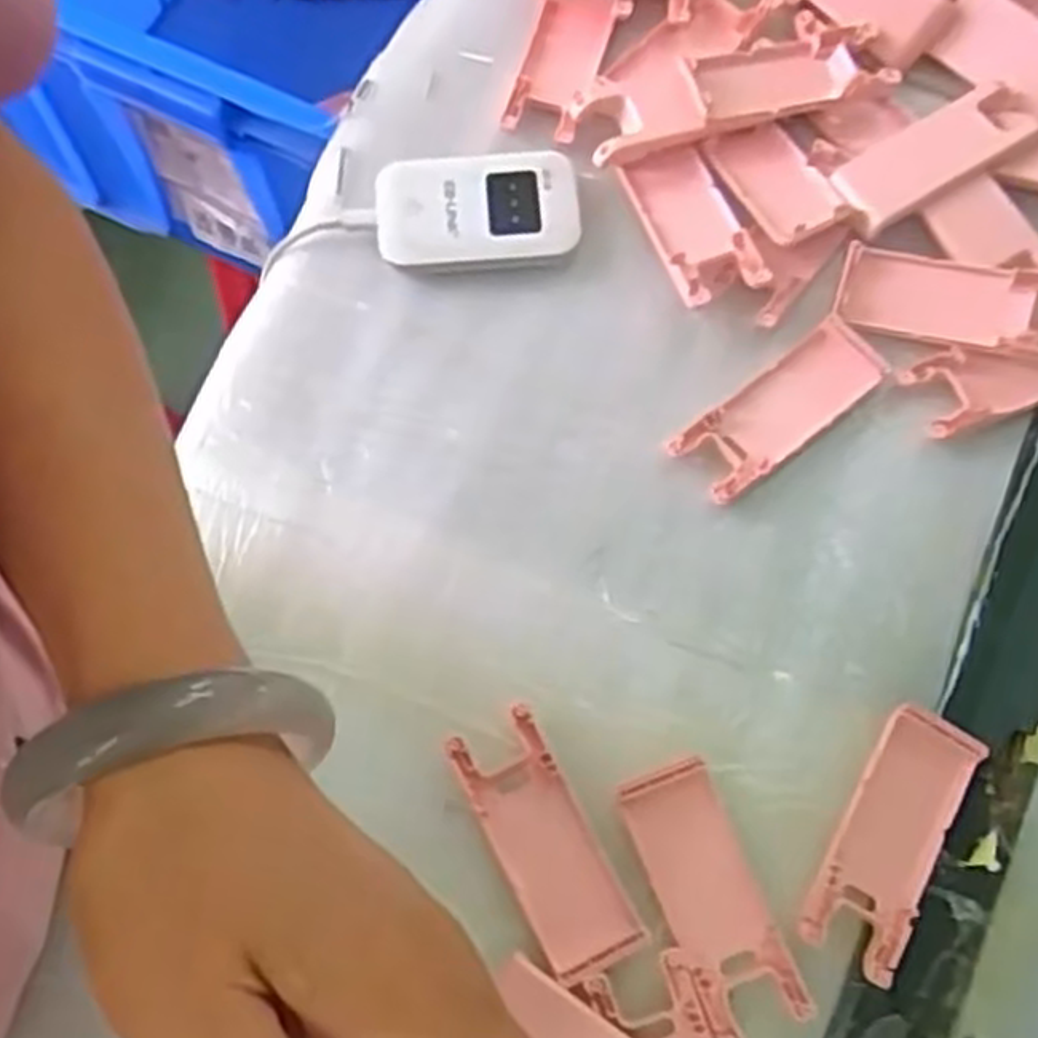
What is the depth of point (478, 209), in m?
0.531
